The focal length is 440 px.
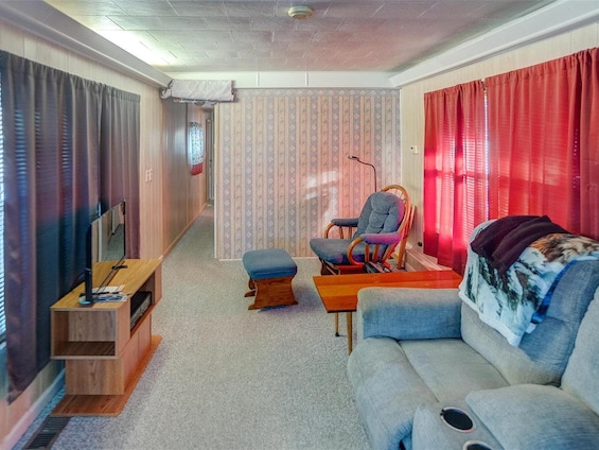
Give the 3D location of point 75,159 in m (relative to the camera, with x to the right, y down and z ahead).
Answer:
(-1.35, -0.39, 2.66)

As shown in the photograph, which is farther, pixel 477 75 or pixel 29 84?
pixel 477 75

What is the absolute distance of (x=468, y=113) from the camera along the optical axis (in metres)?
3.56

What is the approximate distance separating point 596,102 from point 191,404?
2.62 meters

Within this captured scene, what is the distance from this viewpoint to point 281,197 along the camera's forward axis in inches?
215

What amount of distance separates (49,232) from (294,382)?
5.19 feet

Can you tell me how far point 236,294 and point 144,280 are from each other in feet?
5.01

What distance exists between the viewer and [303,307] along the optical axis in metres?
3.82

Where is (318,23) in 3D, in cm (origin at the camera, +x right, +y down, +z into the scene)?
(14, -142, 309)

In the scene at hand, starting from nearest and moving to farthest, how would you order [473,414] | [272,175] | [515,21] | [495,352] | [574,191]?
[473,414] < [495,352] < [574,191] < [515,21] < [272,175]

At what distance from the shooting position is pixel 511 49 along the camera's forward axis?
2.98m

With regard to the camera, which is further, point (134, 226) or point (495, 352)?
point (134, 226)

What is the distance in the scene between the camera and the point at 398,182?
5524mm

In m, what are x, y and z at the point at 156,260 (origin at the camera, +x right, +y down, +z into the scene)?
(-1.02, 0.25, 3.12)

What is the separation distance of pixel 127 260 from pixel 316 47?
240cm

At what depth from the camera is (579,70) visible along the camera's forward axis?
2.30 metres

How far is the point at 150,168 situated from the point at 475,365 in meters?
3.93

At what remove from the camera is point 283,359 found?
113 inches

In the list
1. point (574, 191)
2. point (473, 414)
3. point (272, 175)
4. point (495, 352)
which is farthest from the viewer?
point (272, 175)

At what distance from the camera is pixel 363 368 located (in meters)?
2.01

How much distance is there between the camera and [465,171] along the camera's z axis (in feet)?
12.1

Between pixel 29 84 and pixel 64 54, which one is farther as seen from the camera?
pixel 64 54

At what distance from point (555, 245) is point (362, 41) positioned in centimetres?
252
